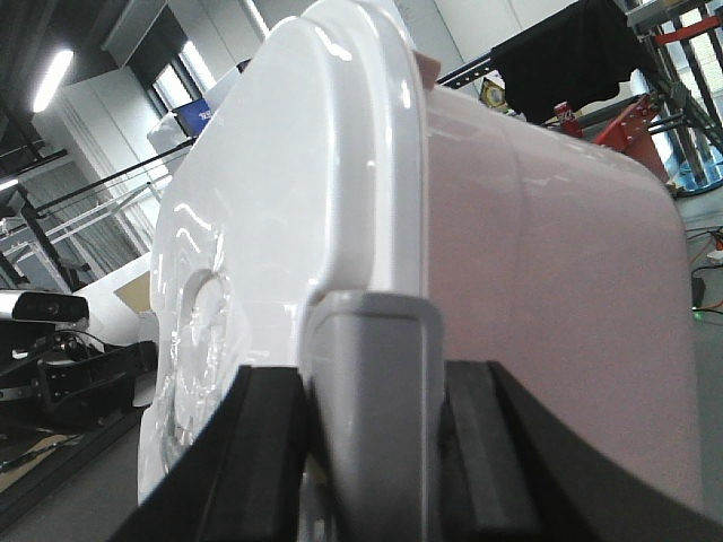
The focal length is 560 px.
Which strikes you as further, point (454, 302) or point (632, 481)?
point (454, 302)

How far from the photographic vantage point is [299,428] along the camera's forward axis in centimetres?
9.3

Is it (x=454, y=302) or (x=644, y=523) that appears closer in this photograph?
(x=644, y=523)

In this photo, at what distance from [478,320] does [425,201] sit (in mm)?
39

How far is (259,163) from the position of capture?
14.2 cm

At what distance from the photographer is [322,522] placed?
10.2 cm

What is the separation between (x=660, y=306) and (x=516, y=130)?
8.9 cm

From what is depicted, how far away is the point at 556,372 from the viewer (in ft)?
0.533

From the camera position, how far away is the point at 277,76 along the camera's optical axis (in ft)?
0.454

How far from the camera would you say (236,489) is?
75 mm

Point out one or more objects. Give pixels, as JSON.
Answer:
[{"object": "red table", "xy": [638, 113]}]

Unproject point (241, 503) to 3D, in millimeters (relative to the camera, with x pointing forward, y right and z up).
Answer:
(73, -15, -32)

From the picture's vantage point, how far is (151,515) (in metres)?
0.071

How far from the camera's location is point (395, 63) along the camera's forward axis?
11.1cm

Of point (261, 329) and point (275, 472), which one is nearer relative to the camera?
point (275, 472)

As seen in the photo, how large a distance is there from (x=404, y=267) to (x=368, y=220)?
1.1 centimetres

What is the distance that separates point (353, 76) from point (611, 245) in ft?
0.359

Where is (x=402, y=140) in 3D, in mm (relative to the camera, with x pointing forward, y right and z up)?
(104, 8, 21)
